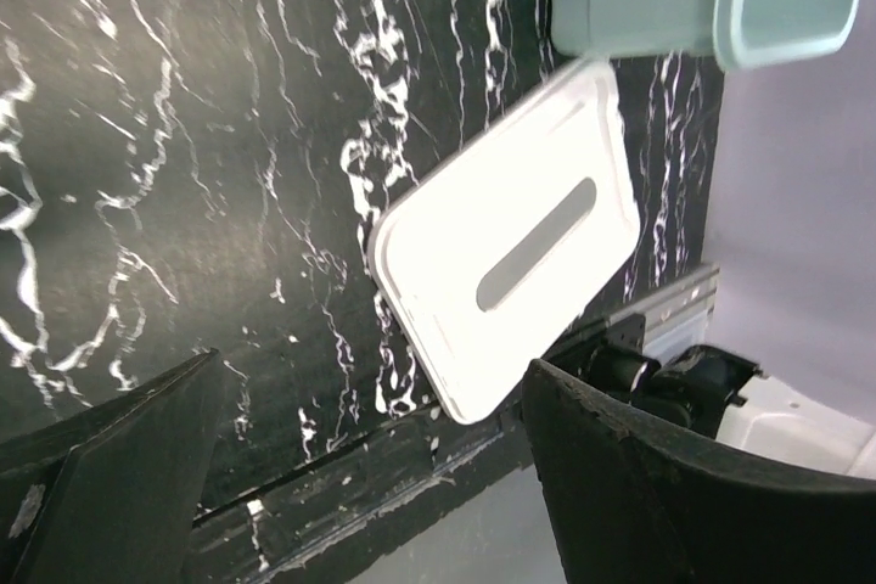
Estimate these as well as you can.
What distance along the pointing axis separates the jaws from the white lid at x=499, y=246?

21.8 centimetres

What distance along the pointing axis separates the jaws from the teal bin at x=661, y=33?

26.7 centimetres

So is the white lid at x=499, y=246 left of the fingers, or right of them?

right

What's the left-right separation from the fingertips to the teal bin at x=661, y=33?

right: 18.7 centimetres

